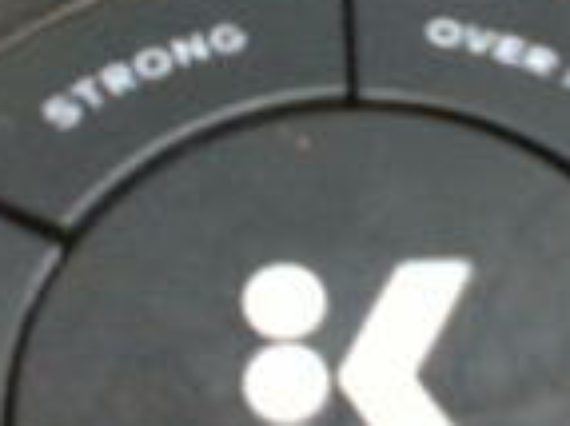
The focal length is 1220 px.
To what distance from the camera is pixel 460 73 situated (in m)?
0.081

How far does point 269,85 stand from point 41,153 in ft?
0.048

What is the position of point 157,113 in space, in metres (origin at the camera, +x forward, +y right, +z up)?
(0.079, -0.008, 0.006)

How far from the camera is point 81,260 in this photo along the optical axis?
0.075 metres

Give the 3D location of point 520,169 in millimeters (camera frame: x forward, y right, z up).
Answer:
(77, 15, 3)

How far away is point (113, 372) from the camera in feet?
0.233

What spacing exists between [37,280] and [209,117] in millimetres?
15

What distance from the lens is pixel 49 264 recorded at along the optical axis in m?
0.075

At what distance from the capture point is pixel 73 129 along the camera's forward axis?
0.079 metres

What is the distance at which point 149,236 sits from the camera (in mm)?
75

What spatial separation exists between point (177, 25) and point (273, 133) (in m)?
0.011

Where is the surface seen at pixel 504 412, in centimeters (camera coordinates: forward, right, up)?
(6.9, 1.2, -1.1)

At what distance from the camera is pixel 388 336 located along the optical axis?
0.235 ft

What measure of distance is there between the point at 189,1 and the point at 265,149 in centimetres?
1.3

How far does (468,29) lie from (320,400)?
0.029 m

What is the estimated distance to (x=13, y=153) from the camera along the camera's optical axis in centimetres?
7.8

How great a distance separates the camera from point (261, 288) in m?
0.073
